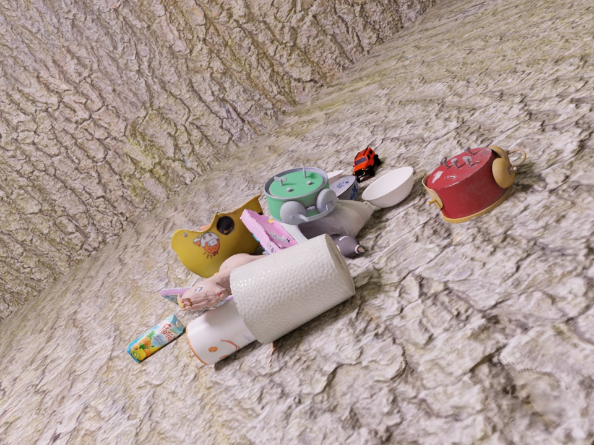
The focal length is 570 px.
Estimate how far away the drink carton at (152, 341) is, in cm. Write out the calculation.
Edges: (130, 355), (180, 321)
Real size: about 12.9 cm
Apparent size = sqrt((180 - 130)^2 + (355 - 321)^2) = 60 px
Depth = focal length * real size / apparent size = 570 * 12.9 / 60 = 122.5 cm
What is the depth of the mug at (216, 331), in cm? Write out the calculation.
Edges: (191, 349), (242, 319)
Real size: about 10.2 cm
Apparent size = sqrt((242 - 191)^2 + (349 - 319)^2) = 59 px
Depth = focal length * real size / apparent size = 570 * 10.2 / 59 = 98.5 cm
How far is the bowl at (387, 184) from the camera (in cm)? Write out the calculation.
Edges: (363, 200), (412, 167)
Real size: about 11.3 cm
Apparent size = sqrt((412 - 363)^2 + (200 - 167)^2) = 59 px
Depth = focal length * real size / apparent size = 570 * 11.3 / 59 = 109.2 cm
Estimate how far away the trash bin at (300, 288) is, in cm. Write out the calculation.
Edges: (238, 311), (347, 266)
Real size: about 18.6 cm
Apparent size = sqrt((347 - 238)^2 + (311 - 266)^2) = 118 px
Depth = focal length * real size / apparent size = 570 * 18.6 / 118 = 89.8 cm
